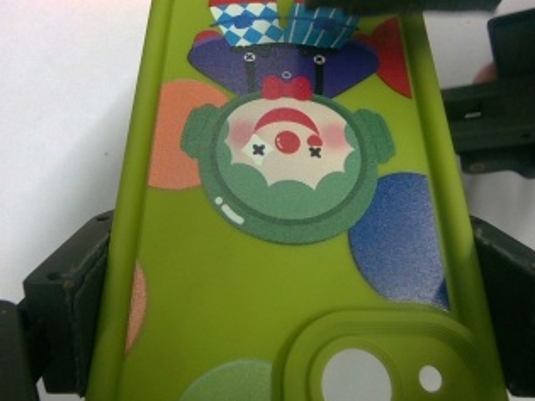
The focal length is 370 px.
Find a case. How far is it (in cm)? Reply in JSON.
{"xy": [264, 281], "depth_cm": 6.7}
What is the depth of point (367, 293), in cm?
6.7
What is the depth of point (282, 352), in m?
0.062
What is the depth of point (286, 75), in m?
0.084
